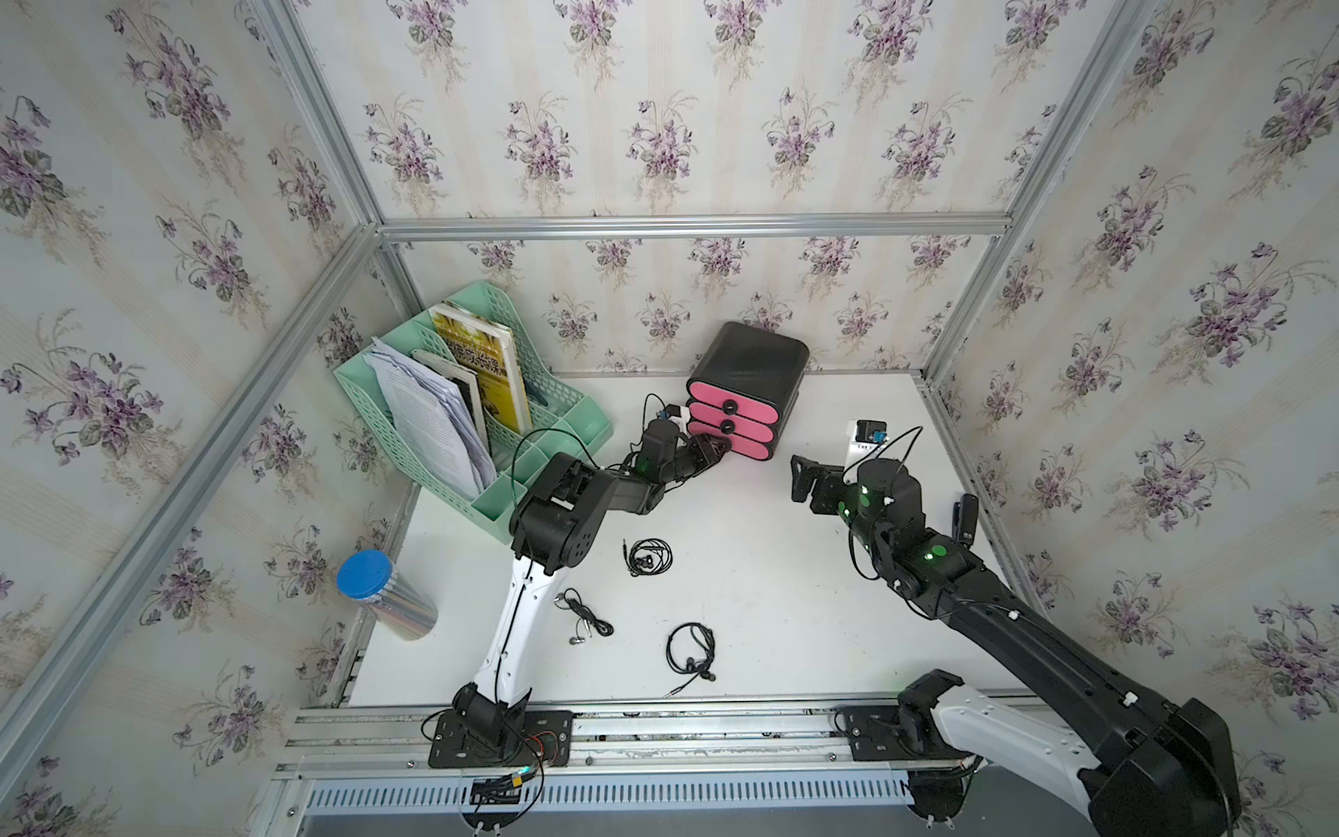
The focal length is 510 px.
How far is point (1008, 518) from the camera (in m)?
1.032
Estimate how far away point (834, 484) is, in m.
0.701
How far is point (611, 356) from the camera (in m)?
1.230
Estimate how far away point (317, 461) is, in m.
0.828
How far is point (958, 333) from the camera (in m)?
1.160
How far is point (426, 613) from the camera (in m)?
0.836
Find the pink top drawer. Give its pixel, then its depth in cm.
(766, 411), 94.5 cm
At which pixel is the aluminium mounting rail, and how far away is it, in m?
(369, 738), 0.761 m
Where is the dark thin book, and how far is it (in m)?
(466, 380), 0.929 m
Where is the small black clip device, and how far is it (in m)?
(969, 503), 0.961 m
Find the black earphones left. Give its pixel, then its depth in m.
(569, 598), 0.879 m
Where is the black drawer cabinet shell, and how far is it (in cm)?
(765, 368), 101.6 cm
